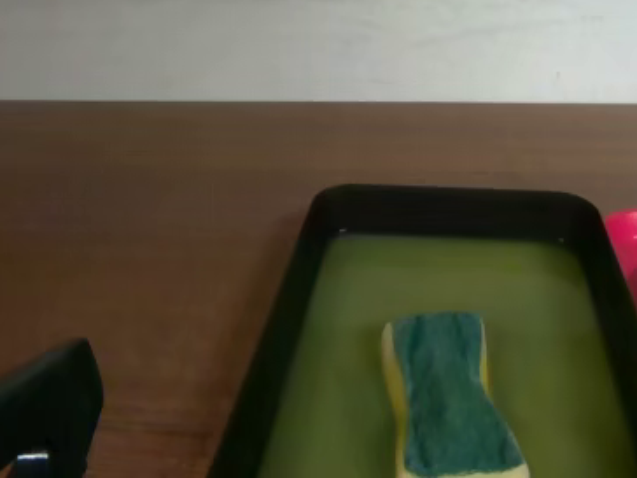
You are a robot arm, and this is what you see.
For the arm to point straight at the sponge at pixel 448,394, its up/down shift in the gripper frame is 0.136 m down.
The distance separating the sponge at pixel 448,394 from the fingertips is 0.181 m.
